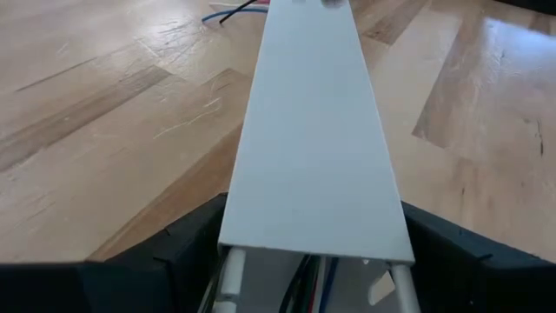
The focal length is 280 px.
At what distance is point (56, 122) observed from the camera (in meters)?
0.141

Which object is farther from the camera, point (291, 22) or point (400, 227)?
point (291, 22)

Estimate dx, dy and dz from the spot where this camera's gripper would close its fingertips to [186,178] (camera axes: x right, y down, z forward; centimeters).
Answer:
(-5.2, -1.0, 1.7)

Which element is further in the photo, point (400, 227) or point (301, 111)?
point (301, 111)

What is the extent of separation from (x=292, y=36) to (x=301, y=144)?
0.074 m

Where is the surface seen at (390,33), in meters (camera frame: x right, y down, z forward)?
(0.090, -0.102, 0.229)

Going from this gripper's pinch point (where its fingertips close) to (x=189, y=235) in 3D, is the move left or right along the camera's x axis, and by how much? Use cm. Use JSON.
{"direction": "left", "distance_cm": 3.3}

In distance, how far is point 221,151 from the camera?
13.8 cm

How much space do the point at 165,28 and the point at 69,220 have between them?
156 millimetres

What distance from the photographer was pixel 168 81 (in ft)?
0.552

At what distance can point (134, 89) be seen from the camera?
0.527ft

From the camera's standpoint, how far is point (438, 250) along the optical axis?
0.227 feet

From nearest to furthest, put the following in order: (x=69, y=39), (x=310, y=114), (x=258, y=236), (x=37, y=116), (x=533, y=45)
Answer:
(x=258, y=236), (x=310, y=114), (x=37, y=116), (x=69, y=39), (x=533, y=45)

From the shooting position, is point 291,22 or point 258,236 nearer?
point 258,236

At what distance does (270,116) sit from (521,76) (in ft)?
0.673

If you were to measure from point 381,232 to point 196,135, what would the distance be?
0.102m

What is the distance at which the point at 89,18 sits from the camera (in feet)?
0.676

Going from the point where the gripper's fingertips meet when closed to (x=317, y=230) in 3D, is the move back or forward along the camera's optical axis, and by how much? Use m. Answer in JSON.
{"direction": "back", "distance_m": 0.032}

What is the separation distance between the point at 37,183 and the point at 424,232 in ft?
0.489

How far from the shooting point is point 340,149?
0.098 metres

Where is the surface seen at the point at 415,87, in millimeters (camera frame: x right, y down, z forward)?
(89, -46, 184)

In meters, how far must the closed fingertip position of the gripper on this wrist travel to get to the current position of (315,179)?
0.024

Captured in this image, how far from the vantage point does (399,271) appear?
7.5cm

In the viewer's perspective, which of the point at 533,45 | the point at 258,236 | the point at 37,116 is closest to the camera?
the point at 258,236

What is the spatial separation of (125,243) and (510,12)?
37.1 cm

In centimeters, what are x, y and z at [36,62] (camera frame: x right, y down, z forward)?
(-14.8, -5.8, 17.0)

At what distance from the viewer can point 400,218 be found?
0.269 ft
